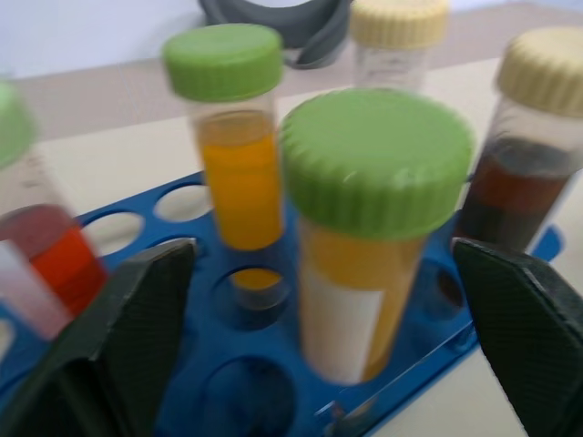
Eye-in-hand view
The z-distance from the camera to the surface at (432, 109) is 7.7 cm.
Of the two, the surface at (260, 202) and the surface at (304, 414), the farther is the surface at (260, 202).
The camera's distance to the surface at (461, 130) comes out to 7.0 cm.
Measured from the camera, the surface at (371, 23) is 12.9 cm away.
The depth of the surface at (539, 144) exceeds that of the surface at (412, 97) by 2.1 cm.
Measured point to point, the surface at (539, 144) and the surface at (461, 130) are 4.9 cm apart.
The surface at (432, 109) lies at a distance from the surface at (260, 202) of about 7.7 cm.
